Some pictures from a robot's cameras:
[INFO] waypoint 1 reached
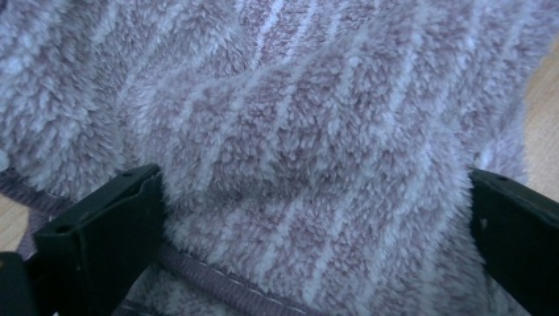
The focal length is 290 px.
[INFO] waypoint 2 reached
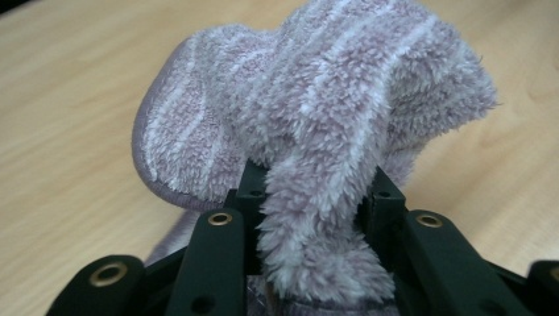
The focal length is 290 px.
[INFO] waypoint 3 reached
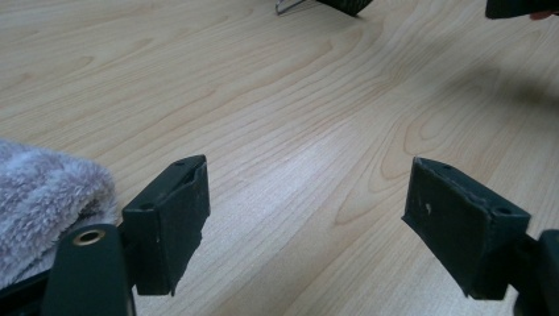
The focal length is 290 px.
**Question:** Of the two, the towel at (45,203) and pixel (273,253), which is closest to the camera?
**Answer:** The towel at (45,203)

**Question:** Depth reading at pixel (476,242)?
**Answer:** Approximately 6.5 cm

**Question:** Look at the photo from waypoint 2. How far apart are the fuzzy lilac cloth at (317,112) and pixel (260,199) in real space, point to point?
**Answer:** Approximately 2.7 cm

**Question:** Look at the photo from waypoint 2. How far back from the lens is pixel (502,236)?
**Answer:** Approximately 12.3 cm

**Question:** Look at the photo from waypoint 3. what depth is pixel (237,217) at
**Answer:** Approximately 14.4 cm

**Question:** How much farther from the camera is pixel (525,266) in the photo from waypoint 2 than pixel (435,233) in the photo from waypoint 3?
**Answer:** 3.5 cm

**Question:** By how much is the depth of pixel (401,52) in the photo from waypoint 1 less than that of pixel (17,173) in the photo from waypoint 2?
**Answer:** 9.7 cm

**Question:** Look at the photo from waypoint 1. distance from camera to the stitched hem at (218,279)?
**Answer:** Approximately 8.0 cm

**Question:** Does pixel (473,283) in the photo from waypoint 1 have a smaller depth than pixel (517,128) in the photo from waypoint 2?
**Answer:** Yep

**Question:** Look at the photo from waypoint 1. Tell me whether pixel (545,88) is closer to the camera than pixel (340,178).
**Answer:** Nope

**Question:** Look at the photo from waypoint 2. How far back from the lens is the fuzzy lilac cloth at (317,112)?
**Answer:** Approximately 7.1 cm

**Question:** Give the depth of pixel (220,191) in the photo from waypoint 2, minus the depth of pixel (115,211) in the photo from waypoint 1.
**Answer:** 3.5 cm

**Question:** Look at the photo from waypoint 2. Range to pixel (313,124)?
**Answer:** Approximately 7.1 cm

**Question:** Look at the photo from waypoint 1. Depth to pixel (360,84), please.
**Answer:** Approximately 9.0 cm

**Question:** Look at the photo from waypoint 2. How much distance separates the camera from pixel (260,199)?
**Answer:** Approximately 7.6 cm

